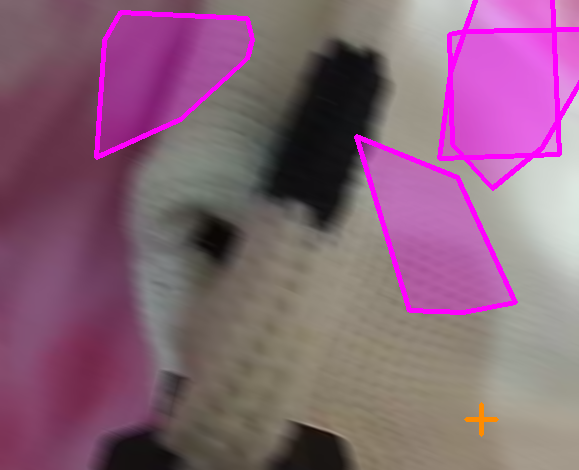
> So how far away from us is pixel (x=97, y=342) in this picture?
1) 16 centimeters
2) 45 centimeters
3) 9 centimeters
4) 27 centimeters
1)
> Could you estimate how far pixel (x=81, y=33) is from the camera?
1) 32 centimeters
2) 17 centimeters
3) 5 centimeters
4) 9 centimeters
2)
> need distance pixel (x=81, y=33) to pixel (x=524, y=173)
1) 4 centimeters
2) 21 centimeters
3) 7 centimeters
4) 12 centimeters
2)
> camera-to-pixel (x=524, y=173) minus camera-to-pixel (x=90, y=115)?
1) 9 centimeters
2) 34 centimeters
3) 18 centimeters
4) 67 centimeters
1)
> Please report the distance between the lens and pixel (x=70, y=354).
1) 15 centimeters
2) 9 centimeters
1)
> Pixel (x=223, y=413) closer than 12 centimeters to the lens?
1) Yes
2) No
1)
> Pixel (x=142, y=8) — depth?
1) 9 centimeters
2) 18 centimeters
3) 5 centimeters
2)
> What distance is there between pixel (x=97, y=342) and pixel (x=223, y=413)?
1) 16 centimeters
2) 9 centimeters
2)
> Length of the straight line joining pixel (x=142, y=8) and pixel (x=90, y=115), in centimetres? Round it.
5 centimeters
